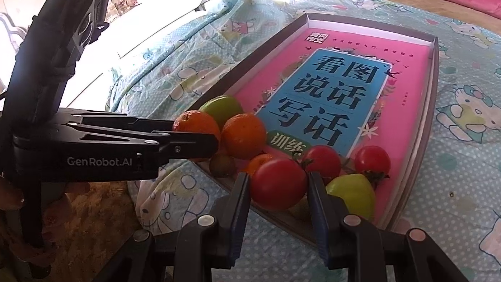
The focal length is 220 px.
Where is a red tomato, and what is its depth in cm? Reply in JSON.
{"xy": [279, 182], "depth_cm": 10.9}
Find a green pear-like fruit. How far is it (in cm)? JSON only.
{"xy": [355, 188], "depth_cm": 12.9}
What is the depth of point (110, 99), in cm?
38.7
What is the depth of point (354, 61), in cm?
27.7
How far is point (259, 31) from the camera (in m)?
0.40
